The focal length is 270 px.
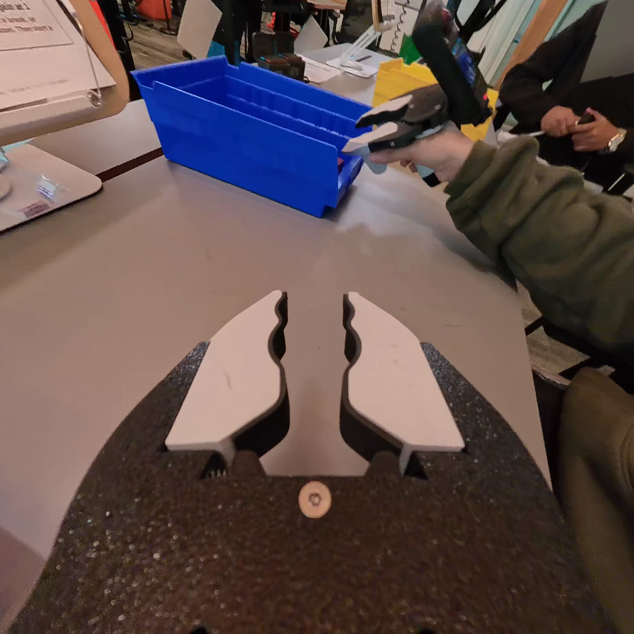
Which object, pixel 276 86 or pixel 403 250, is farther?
pixel 276 86

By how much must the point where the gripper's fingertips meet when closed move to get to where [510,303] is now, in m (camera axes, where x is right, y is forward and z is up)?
(0.264, 0.220, 0.008)

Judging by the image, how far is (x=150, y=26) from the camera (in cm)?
363.7

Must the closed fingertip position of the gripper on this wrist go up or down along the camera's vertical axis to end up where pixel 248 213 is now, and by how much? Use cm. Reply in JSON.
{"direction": "up", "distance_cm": 13.5}

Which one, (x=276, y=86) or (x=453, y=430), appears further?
(x=276, y=86)

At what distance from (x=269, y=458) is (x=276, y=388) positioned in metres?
0.151

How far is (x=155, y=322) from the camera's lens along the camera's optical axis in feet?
0.812

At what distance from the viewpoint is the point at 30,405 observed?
0.189 metres

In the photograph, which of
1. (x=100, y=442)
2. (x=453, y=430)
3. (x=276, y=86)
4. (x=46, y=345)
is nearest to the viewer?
(x=453, y=430)

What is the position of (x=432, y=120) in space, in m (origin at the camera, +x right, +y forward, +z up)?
(0.140, 0.321, 0.237)

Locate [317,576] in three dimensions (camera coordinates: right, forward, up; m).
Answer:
(0.000, 0.041, -0.039)

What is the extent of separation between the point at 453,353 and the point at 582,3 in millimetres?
6798

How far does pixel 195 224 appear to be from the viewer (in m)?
0.341

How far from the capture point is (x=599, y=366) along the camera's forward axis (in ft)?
1.323

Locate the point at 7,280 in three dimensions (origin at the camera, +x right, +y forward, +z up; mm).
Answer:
(-284, 244, 33)

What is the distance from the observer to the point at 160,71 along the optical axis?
36.2 centimetres

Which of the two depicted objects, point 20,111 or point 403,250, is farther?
point 403,250

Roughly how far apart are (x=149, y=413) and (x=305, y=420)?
0.545 feet

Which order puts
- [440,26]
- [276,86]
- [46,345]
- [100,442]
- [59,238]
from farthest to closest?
[276,86] → [59,238] → [440,26] → [46,345] → [100,442]

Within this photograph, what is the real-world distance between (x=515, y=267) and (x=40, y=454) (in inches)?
20.73

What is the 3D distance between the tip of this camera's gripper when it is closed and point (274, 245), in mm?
223

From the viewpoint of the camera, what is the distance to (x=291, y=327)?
272mm

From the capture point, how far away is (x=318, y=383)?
0.791 feet

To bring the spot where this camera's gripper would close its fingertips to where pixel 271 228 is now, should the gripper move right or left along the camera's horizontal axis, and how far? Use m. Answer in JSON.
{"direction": "left", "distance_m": 0.061}

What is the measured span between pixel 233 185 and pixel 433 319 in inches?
13.78

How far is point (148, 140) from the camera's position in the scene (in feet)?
1.452

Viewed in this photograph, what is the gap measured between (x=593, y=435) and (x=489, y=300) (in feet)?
0.571
